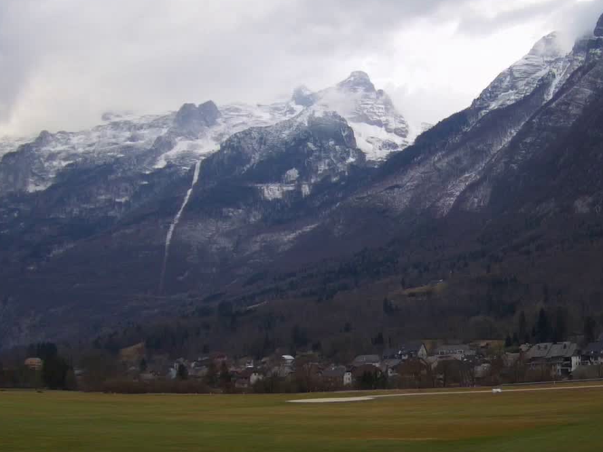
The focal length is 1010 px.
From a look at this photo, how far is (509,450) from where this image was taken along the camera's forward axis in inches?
2452

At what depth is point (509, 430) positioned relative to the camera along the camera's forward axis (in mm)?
76077

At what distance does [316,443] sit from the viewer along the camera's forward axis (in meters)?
70.4

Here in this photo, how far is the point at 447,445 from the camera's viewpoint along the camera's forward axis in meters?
66.7

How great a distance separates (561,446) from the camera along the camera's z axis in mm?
62517

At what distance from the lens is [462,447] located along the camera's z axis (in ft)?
214

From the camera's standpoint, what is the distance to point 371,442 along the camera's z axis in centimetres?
6986

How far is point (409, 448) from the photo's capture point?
6590cm

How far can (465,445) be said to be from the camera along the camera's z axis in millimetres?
66521
